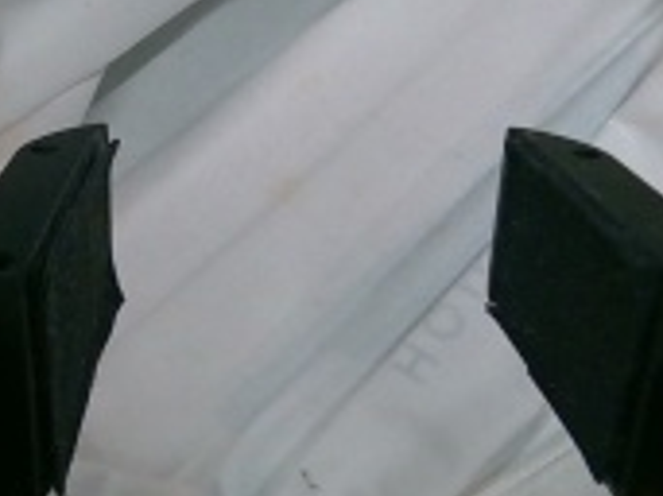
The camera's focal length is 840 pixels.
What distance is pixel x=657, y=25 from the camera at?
0.230 m
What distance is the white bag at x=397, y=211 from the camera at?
0.225 m
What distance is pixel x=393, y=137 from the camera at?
0.232 m
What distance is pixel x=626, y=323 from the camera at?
0.086 m
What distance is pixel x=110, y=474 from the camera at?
0.203 m
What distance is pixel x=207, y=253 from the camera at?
0.224 m
